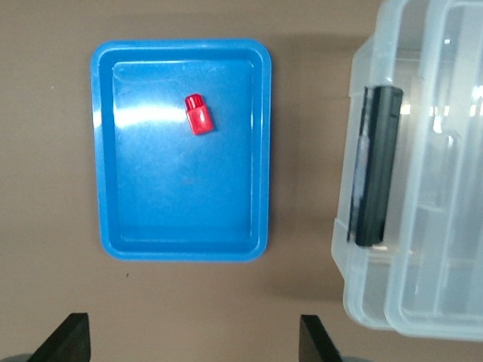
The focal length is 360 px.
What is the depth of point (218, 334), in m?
0.618
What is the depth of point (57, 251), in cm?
60.0
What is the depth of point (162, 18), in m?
0.529
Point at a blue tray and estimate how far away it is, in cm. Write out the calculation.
Position in the image: (183, 196)
Edge pixels: (180, 40), (180, 260)
Span in pixels = 260 − 40 = 220 px
Actual span ≈ 32.7 cm
Depth = focal length × actual span ÷ span in pixels = 360 × 32.7 ÷ 220 = 53.5 cm
